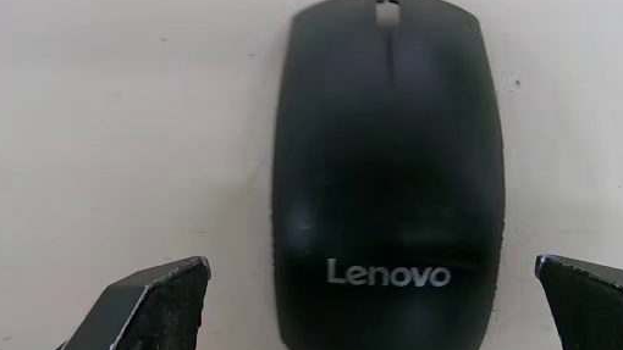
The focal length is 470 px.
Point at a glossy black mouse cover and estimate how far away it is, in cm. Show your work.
Position in the image: (389, 161)
Opposite edges: (273, 192), (503, 192)
Span in the image = 503 - 273 = 230 px
True span ≈ 5.6 cm
Distance = focal length · true span / span in the image = 470 · 5.6 / 230 = 11.4 cm
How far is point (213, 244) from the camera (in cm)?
12.6
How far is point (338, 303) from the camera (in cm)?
10.6
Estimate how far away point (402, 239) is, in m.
0.10
